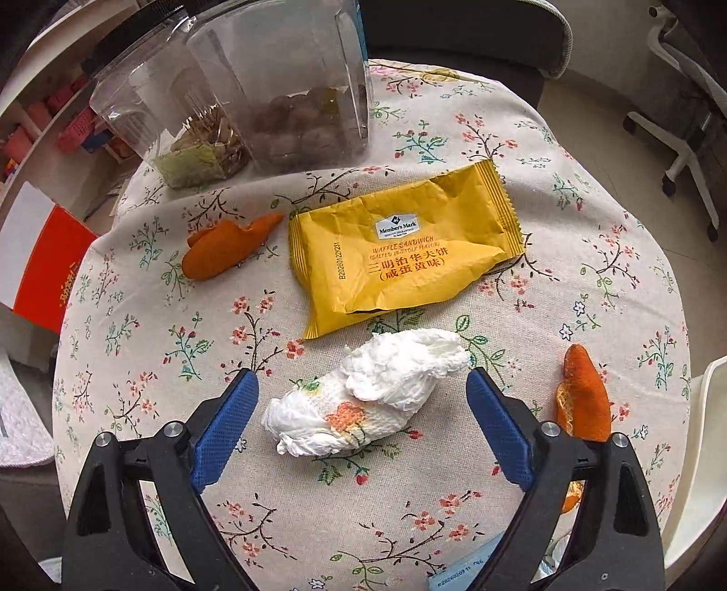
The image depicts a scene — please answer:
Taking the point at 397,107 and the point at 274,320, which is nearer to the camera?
the point at 274,320

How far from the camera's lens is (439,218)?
148 mm

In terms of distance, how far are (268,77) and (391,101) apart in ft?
0.397

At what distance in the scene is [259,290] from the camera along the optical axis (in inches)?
6.03

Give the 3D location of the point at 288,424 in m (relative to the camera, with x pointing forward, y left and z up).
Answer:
(0.101, 0.030, -0.051)

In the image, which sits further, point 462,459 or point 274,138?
point 274,138

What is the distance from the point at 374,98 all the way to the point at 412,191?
12.5cm

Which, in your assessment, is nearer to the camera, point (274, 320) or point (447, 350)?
point (447, 350)

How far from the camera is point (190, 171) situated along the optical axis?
0.586ft

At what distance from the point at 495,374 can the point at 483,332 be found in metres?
0.022

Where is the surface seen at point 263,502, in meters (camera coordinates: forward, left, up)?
(0.111, 0.053, -0.108)

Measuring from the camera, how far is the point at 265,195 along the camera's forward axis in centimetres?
16.2

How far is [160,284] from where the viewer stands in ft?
0.539

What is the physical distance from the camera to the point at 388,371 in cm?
10.3

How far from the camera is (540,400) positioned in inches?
4.51

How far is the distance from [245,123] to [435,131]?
13.4 centimetres

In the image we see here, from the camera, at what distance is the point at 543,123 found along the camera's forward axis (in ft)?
0.622

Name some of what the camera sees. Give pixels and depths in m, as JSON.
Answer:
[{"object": "floral tablecloth", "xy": [136, 345], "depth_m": 0.151}, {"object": "yellow snack wrapper", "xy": [404, 254], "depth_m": 0.144}, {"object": "crumpled white tissue", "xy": [368, 390], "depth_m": 0.101}]
